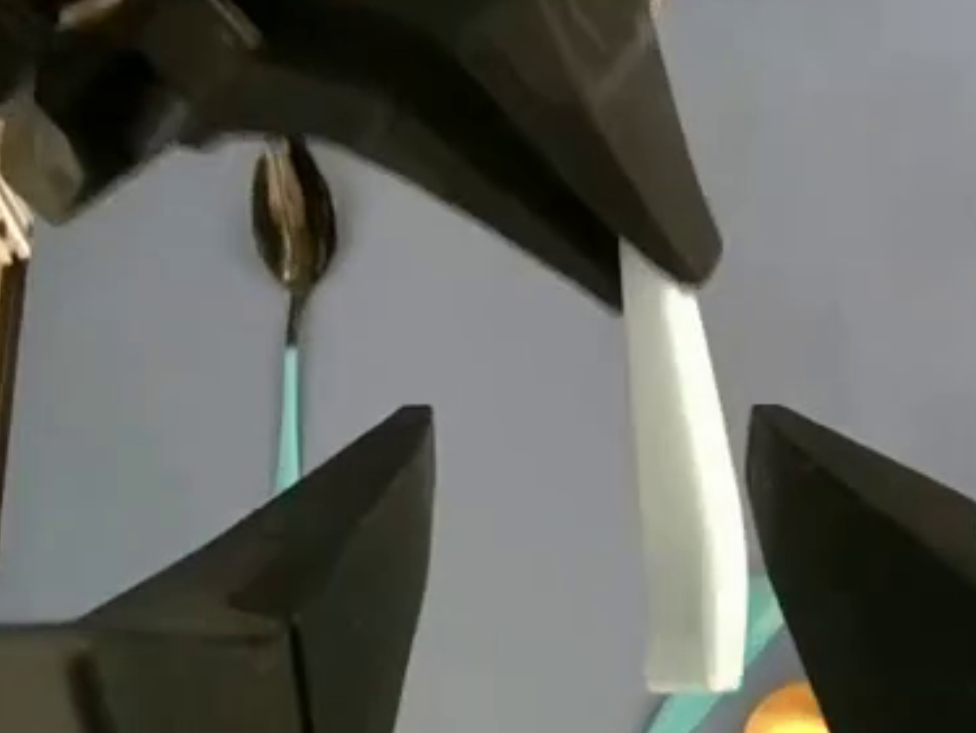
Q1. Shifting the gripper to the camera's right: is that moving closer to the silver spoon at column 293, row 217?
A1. no

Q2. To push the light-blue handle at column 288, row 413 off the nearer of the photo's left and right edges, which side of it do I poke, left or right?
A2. right

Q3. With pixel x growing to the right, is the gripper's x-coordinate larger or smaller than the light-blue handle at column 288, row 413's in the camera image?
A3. larger

